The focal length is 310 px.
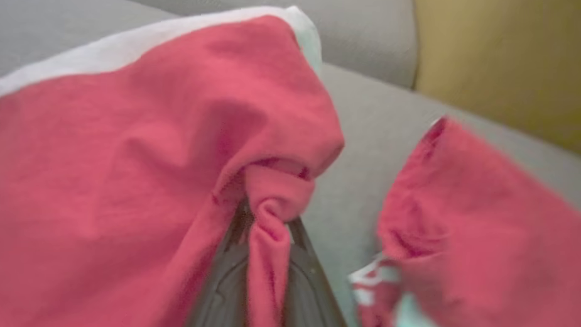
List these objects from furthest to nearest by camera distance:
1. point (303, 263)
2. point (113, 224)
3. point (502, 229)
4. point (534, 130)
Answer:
point (534, 130) → point (502, 229) → point (113, 224) → point (303, 263)

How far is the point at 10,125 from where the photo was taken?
0.407 feet

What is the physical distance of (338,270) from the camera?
0.543ft

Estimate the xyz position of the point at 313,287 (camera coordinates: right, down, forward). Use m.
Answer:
(0.005, 0.027, 0.067)

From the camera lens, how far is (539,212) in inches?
6.88

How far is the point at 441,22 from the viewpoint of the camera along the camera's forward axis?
1.728ft

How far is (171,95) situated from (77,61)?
0.199ft

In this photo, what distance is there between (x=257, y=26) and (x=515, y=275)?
162 mm

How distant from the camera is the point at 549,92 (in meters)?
0.412

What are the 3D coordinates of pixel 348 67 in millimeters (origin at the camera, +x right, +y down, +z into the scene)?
(88, -147, 495)

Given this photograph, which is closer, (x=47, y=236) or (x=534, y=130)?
(x=47, y=236)

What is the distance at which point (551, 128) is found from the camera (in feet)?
1.447

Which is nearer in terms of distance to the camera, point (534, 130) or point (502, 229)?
point (502, 229)

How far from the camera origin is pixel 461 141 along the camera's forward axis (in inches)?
7.23

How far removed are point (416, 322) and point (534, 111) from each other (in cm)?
42.1

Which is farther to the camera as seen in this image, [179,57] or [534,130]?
[534,130]

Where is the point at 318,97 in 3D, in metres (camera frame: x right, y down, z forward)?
(0.009, -0.021, 0.103)

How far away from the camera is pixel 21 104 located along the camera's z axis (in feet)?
0.410

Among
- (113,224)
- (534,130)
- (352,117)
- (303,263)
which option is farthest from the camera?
(534,130)

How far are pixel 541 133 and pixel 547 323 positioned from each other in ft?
1.293

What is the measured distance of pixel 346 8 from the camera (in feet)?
1.727

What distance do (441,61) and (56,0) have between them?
506 millimetres

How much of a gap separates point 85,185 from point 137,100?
3.7 centimetres
